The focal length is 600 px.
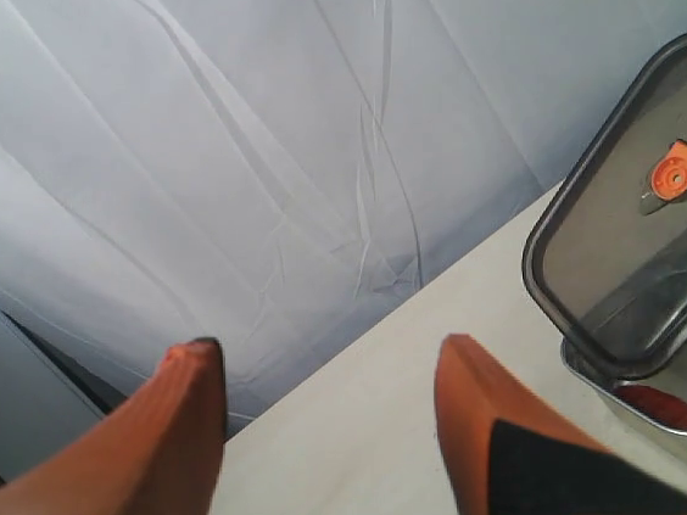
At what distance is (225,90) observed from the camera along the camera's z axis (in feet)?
2.30

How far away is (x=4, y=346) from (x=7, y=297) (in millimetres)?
201

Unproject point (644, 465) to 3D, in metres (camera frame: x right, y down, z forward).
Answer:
(0.202, 0.139, 0.422)

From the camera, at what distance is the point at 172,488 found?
0.09 metres

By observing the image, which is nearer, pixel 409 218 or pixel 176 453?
pixel 176 453

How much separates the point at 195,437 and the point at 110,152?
65.7 centimetres

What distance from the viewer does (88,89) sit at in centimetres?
66.0

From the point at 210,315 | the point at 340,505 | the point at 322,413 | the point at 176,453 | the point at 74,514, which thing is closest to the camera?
the point at 74,514

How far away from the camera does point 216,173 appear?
28.61 inches

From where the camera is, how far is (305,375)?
0.83 meters

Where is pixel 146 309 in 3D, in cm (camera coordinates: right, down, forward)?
(-24.9, 6.6, 75.7)

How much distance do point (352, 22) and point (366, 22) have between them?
17mm

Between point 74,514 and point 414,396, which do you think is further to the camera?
point 414,396

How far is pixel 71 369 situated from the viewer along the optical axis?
977 millimetres

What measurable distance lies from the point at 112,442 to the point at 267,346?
2.424 feet

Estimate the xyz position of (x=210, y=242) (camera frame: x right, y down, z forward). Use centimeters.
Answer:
(-16.8, -1.8, 74.9)

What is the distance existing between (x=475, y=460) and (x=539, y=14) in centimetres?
79.4

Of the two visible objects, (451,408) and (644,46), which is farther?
(644,46)

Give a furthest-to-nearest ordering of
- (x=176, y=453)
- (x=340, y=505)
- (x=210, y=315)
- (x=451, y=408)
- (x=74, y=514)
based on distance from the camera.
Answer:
(x=210, y=315) > (x=340, y=505) > (x=451, y=408) > (x=176, y=453) > (x=74, y=514)

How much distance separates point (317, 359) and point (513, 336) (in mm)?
311

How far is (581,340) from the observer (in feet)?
1.52

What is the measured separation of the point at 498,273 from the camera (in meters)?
0.70

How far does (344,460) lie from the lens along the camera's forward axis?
1.980ft
